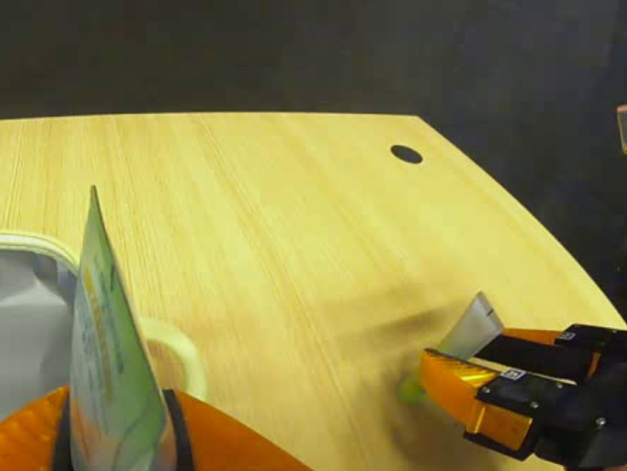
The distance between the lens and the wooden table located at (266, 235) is 50 cm.
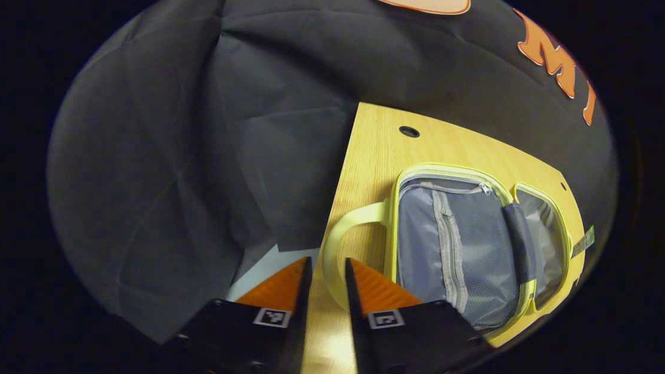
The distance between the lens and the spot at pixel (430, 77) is 39 cm.
